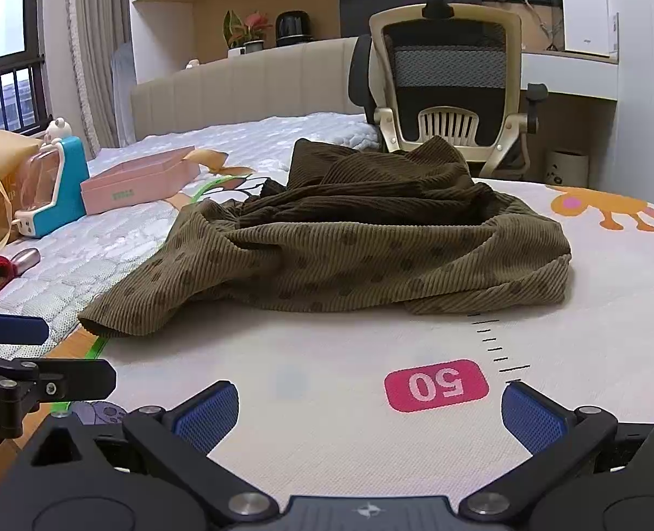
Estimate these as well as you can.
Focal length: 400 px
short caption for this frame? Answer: Crumpled clothing on a play mat
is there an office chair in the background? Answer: Yes, there's a chair with a black mesh back behind the mat.
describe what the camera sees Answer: A crumpled dotted brown garment lies on a white printed mat in front of the gripper, with a bed, a pink box and a mesh-backed chair behind it.
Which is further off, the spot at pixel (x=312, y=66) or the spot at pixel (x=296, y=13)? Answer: the spot at pixel (x=296, y=13)
